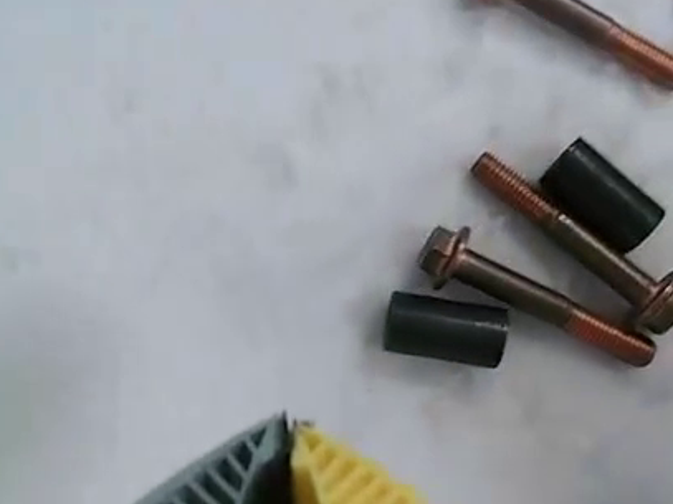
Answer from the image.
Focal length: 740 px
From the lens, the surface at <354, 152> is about 9.1 in away.
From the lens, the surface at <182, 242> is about 9.1 in away.
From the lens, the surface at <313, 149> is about 9.1 in away.
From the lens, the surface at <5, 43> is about 9.4 in away.
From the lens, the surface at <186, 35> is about 9.4 in away.
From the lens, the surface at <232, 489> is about 4.0 in away.
